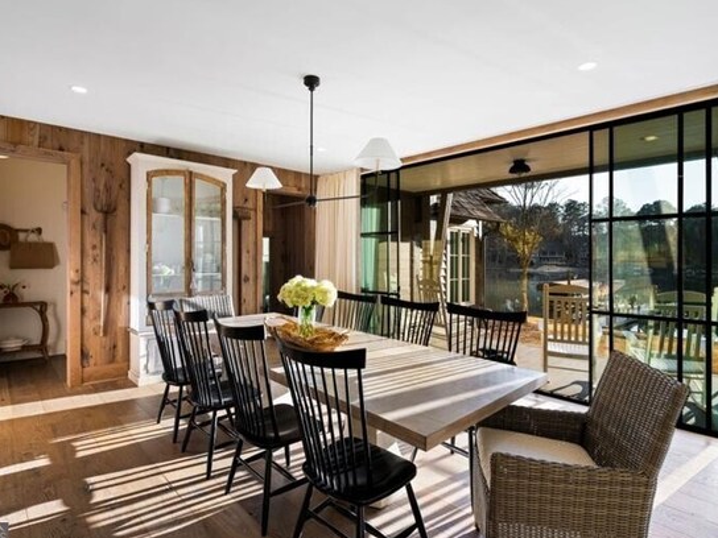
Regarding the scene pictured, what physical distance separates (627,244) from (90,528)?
13.5ft

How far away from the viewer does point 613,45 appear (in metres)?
2.40

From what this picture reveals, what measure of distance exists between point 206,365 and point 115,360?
2.43m

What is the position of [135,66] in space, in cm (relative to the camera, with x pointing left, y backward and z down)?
(148, -265, -134)

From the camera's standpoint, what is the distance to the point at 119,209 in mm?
4299

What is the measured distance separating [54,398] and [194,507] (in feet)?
8.10

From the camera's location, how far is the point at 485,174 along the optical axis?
5307 mm

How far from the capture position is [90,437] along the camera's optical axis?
2948 millimetres

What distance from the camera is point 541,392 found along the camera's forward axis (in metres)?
4.01

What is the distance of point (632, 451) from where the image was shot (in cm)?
158

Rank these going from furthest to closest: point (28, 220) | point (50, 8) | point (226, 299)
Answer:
point (28, 220) > point (226, 299) > point (50, 8)

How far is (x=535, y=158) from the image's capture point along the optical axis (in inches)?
182

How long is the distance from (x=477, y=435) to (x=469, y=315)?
980 millimetres

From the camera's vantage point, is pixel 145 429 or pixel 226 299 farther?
pixel 226 299

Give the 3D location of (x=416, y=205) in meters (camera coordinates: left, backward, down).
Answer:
(-0.79, -5.63, -0.88)

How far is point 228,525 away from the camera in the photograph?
6.69 feet

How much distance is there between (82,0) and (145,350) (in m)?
3.18

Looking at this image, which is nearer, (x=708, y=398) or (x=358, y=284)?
(x=708, y=398)

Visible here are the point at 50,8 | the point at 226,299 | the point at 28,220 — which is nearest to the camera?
the point at 50,8

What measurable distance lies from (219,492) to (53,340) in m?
4.44

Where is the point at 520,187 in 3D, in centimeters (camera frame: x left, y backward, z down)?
(-224, -571, -113)

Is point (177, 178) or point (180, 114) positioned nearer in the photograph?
point (180, 114)

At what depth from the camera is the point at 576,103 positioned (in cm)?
329
